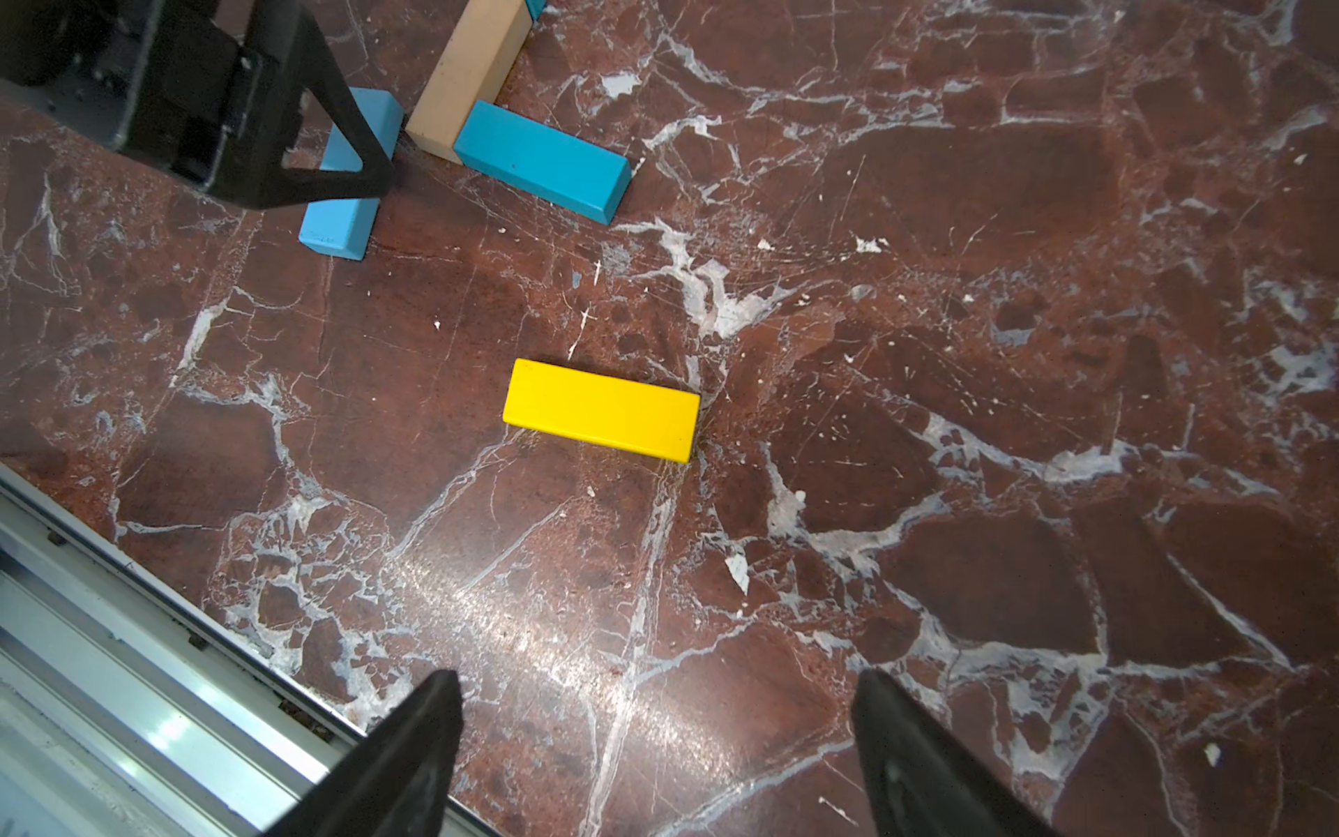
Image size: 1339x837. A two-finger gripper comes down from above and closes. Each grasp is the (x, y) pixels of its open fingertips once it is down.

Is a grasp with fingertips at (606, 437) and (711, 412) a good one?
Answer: No

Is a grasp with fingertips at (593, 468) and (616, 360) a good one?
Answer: Yes

